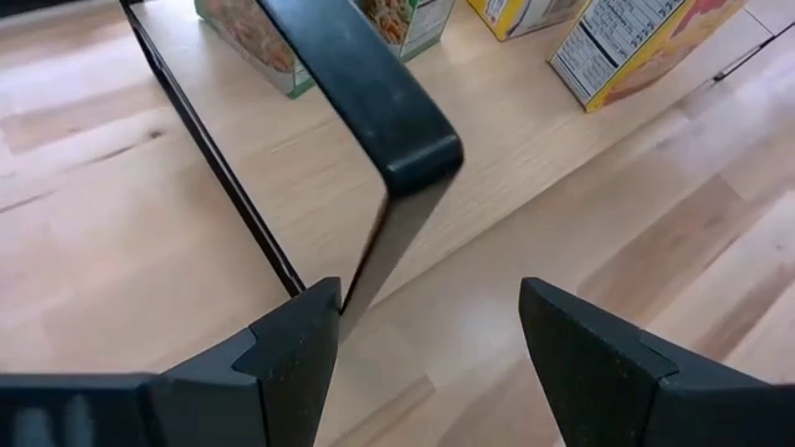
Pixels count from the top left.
**Question:** How far left or right of the fingertips is the yellow cereal box seen at (x=634, y=36)?
[A] right: 5 in
[B] left: 5 in
**Answer:** [A]

**Question:** Advance the TCP 8 in along its approach direction: would it remain short of the yellow cereal box seen at (x=634, y=36)?
[A] No
[B] Yes
**Answer:** [A]

